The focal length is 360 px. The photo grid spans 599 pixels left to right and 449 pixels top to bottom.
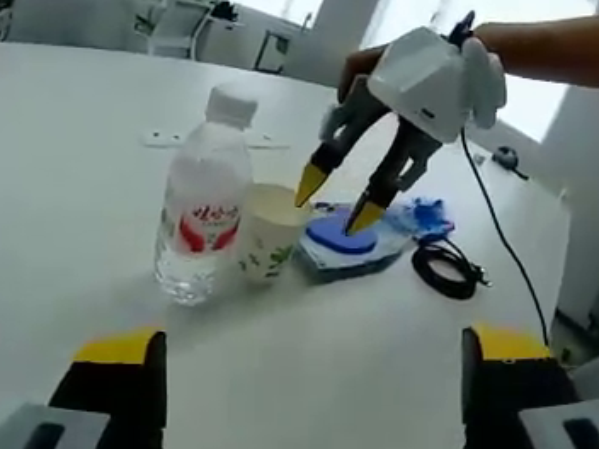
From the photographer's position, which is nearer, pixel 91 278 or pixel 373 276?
pixel 91 278

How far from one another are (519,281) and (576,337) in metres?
2.146

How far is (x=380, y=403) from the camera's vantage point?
26.7 cm

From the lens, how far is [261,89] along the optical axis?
1.011 metres

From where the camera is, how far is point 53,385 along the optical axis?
177 millimetres

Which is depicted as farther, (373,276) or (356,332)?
(373,276)

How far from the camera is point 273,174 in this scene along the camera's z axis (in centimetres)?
55.8

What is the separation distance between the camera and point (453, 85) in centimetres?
19.9

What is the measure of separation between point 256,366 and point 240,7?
4.522 metres

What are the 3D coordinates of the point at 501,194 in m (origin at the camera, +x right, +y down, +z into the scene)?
(0.649, -0.080, 1.025)

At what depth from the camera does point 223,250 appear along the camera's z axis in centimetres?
27.2

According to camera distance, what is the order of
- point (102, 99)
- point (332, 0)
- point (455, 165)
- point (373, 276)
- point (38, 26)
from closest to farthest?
point (373, 276) → point (102, 99) → point (38, 26) → point (455, 165) → point (332, 0)

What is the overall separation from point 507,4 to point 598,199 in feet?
5.105

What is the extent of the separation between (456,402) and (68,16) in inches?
50.11

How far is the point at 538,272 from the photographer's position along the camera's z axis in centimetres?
60.6

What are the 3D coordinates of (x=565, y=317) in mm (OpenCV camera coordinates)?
(1882, 743, 1996)

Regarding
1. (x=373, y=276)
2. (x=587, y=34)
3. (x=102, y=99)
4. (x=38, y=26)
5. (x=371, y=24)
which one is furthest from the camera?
(x=371, y=24)

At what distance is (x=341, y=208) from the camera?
52.4 centimetres

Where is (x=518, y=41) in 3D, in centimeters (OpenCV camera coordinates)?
(20.6, -16.6, 25.8)

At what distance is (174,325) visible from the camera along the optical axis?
265mm

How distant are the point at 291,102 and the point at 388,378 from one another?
87.8 centimetres

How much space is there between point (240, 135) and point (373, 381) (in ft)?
0.749

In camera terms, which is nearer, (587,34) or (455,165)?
(587,34)
